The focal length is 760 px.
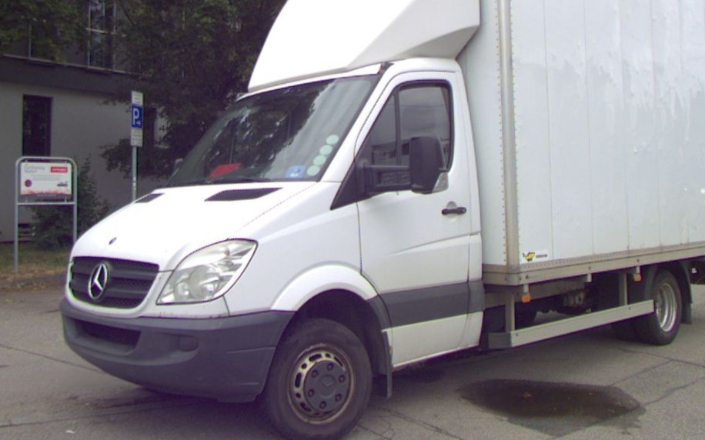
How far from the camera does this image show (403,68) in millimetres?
4974

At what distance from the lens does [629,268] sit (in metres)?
6.72

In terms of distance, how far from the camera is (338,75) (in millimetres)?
5146

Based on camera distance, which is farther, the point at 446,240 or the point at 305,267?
the point at 446,240

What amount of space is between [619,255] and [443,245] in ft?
6.50

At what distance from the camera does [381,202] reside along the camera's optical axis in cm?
468

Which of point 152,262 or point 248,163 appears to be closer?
point 152,262

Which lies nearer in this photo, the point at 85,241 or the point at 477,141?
the point at 85,241

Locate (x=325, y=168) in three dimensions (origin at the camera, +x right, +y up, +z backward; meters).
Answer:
(-0.16, 0.29, -4.39)

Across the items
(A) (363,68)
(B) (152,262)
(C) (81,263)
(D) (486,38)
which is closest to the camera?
(B) (152,262)

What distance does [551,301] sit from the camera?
25.3 ft

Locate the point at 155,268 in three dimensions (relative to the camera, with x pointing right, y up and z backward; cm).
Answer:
(-108, -25, -411)

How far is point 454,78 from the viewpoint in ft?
17.5

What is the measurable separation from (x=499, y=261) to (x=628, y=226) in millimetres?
1569

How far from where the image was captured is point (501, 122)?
5.41 m

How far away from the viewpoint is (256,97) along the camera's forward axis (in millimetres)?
5646

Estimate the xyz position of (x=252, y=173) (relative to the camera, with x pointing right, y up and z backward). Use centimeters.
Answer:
(-61, 27, -461)

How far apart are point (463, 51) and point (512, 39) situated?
371 mm

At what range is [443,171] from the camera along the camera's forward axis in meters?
4.43

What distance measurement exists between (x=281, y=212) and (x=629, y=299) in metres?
3.74

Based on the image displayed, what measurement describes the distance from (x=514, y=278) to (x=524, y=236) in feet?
0.93

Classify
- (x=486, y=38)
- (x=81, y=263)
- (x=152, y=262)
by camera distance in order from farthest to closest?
(x=486, y=38), (x=81, y=263), (x=152, y=262)

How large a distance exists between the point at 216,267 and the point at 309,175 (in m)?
0.77
